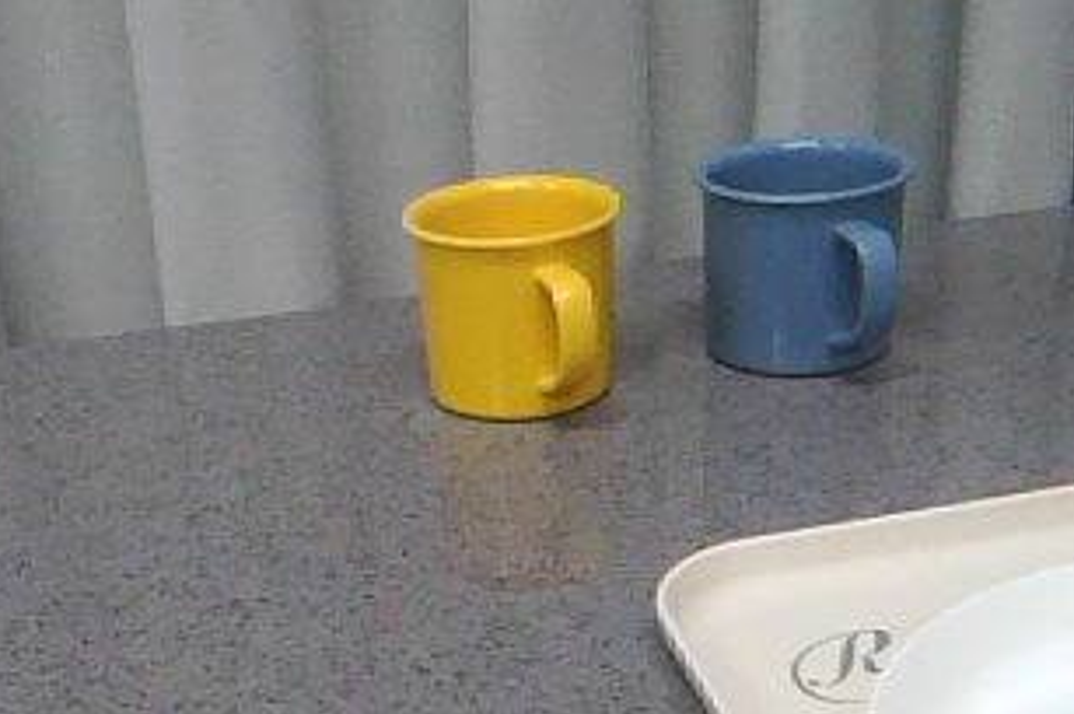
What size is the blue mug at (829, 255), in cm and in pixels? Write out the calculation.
True size: about 7.2 cm
Edges: (704, 255), (897, 255)
Apparent size = 897 - 704 = 193 px
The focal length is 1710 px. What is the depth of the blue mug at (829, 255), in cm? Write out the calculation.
Distance = focal length * true size / apparent size = 1710 * 7.2 / 193 = 63.8 cm
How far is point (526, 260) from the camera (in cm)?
57.3
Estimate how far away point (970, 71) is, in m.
0.736
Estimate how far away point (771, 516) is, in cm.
52.4
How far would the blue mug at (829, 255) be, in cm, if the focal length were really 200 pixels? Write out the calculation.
Distance = focal length * true size / apparent size = 200 * 7.2 / 193 = 7.5 cm
